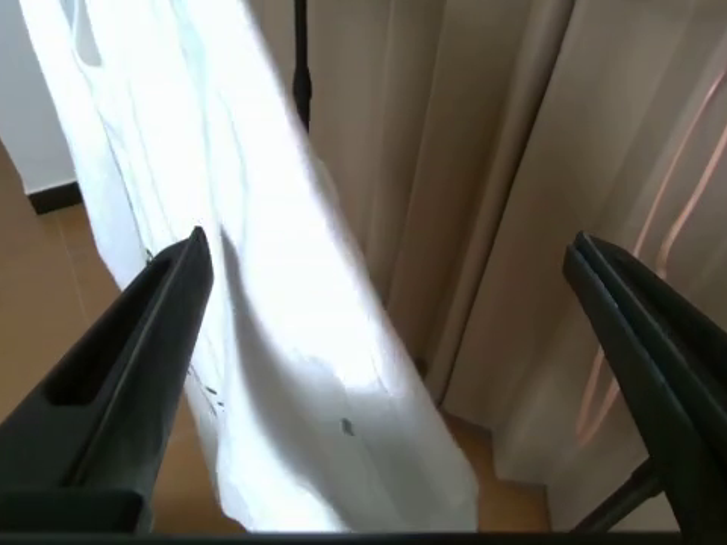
<question>Is point [73, 236] nearer to the point the photo was taken from than point [491, 150]? Answer yes or no.</question>
<answer>No.</answer>
<question>distance from camera to point [624, 149], in centimetres? Digits only.</question>
<answer>64.9</answer>
<question>How far is point [708, 232] from where the picture was taken, in centimetres? Digits only.</question>
<answer>61.4</answer>
